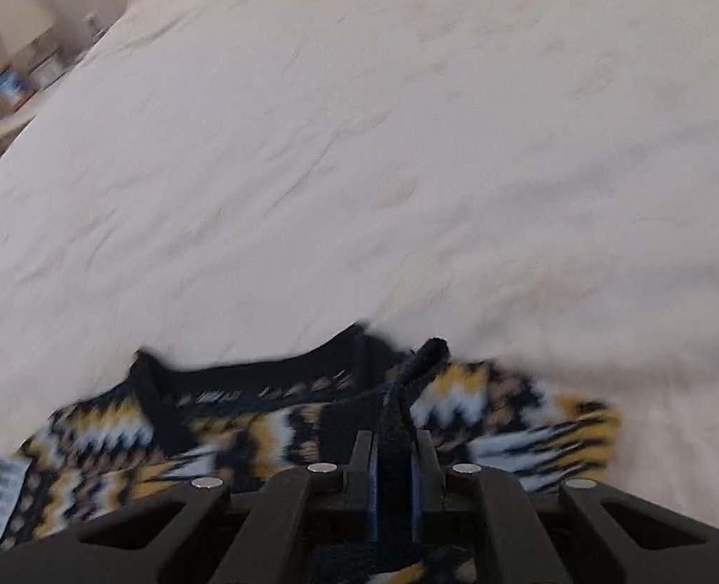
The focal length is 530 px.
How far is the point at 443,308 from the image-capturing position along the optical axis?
305mm

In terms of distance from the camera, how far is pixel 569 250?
0.299 metres

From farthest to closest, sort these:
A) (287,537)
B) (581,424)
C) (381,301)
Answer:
(381,301) → (581,424) → (287,537)

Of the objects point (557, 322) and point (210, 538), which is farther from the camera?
point (557, 322)

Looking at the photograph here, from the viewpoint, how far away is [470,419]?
255mm

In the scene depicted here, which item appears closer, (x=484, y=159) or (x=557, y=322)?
(x=557, y=322)

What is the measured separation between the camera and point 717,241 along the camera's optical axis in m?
0.262

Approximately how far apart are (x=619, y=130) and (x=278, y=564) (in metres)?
0.387

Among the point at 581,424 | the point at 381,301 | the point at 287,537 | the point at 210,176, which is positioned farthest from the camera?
the point at 210,176

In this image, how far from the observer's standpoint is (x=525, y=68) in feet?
1.436

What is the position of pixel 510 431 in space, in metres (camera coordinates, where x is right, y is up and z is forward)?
(0.073, -0.068, 0.243)

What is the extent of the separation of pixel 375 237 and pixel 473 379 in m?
0.134

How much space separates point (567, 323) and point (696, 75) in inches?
11.45

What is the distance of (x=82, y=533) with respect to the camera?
0.068m

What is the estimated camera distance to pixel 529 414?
24.5cm

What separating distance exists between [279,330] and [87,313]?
0.220 meters

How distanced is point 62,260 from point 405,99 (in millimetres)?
397

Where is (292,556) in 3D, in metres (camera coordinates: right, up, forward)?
(-0.010, -0.038, 0.068)

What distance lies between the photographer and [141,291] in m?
0.422

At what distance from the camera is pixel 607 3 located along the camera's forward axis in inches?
18.68

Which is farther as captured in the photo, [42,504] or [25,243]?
[25,243]

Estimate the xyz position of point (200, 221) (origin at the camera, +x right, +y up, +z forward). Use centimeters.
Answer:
(-14.2, 6.4, 45.1)

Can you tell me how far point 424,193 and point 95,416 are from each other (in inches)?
11.56
